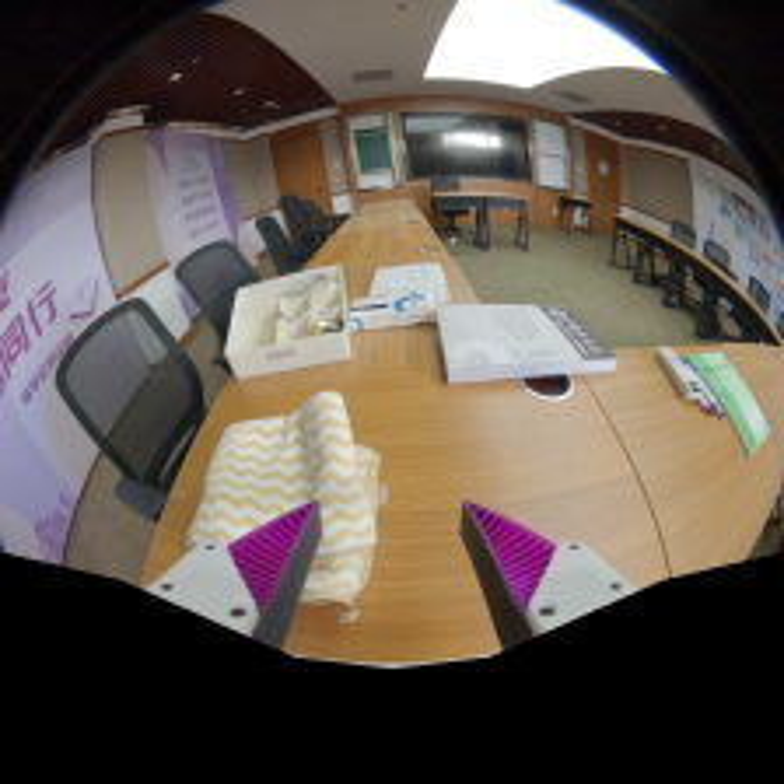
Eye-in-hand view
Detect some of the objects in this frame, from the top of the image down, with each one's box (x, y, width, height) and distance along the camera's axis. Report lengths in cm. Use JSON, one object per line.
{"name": "black television screen", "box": [402, 112, 130, 70], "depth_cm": 387.0}
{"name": "wooden door", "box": [270, 122, 62, 92], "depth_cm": 412.2}
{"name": "black mesh office chair", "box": [430, 175, 39, 63], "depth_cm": 385.1}
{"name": "black mesh office chair", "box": [280, 196, 46, 70], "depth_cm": 218.9}
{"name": "black mesh office chair", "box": [304, 200, 46, 34], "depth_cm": 262.0}
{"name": "black mesh office chair", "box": [256, 217, 48, 59], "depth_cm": 168.1}
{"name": "black mesh office chair", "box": [175, 242, 84, 129], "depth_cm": 109.5}
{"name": "white storage box", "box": [224, 266, 126, 112], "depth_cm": 49.4}
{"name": "thick white book", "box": [438, 304, 178, 78], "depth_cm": 45.6}
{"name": "yellow white striped cloth", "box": [186, 392, 196, 228], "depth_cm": 25.4}

